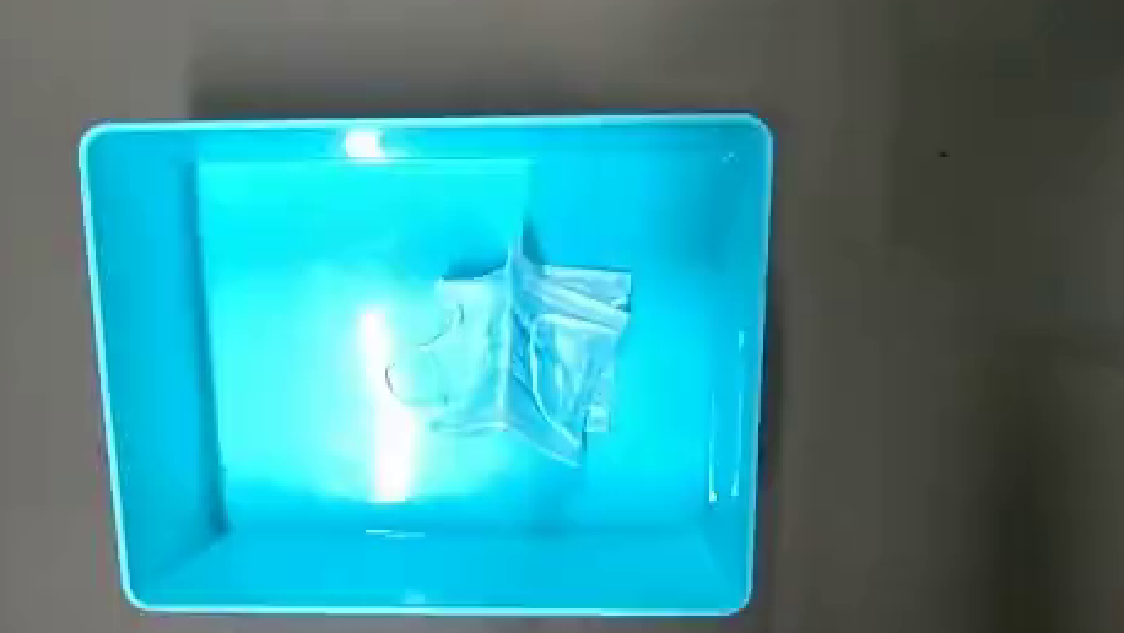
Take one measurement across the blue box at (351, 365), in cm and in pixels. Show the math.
Actual span: about 32.2 cm
Edge pixels: (99, 365), (762, 365)
Span in pixels = 762 - 99 = 663 px
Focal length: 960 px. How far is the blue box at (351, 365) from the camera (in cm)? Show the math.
Distance from the camera = focal length * actual span / span in pixels = 960 * 32.2 / 663 = 46.6 cm
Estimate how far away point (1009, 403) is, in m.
0.549
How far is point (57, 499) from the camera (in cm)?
58.5
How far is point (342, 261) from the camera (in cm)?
54.7
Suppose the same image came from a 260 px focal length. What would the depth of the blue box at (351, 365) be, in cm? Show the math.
Distance from the camera = focal length * actual span / span in pixels = 260 * 32.2 / 663 = 12.6 cm
